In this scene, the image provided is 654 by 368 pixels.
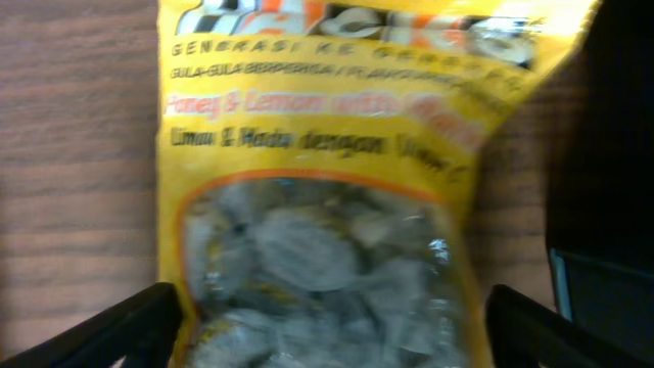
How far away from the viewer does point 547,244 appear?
11.5 centimetres

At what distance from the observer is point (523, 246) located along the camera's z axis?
4.51 inches

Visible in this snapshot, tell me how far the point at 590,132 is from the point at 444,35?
0.233ft

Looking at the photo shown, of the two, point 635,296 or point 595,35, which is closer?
point 635,296

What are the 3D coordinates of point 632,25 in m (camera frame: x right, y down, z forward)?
(0.106, -0.056, 0.115)

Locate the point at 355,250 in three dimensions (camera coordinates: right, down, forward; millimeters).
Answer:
(6, 16, 80)

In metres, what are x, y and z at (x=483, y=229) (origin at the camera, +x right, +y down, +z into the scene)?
(0.053, 0.015, 0.114)

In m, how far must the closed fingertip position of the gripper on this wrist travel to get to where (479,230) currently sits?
0.058

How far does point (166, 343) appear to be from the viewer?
0.090m

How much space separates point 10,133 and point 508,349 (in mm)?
161

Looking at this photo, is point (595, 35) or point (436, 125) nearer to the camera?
point (436, 125)

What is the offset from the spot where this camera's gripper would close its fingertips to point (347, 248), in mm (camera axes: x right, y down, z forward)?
(5, -18, -15)

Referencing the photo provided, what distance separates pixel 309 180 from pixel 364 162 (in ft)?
0.045

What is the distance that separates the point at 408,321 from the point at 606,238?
84 mm

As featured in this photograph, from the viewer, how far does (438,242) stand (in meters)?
0.082

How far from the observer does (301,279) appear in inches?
3.19

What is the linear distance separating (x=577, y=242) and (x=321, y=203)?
0.097 meters

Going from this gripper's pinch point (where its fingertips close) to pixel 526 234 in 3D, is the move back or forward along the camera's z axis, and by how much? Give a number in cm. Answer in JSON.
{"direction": "forward", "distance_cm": 1.9}

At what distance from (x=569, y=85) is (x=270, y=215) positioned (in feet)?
0.367

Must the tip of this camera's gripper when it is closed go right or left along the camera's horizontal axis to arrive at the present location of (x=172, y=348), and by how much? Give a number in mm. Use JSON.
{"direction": "left", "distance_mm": 43}

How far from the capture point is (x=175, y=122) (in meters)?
0.085

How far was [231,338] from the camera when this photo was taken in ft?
0.272

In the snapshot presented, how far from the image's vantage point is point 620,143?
0.115 meters

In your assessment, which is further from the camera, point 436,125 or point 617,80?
point 617,80

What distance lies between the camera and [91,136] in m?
0.107
